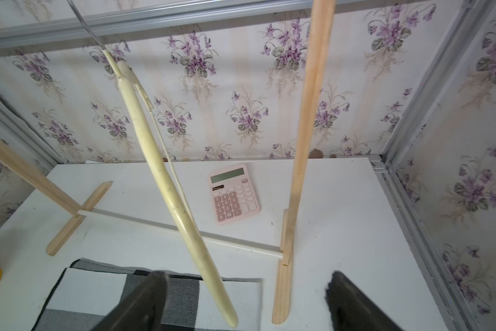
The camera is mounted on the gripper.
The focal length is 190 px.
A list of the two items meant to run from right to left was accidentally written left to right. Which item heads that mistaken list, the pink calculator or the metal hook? the metal hook
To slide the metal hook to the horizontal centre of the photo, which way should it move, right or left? right
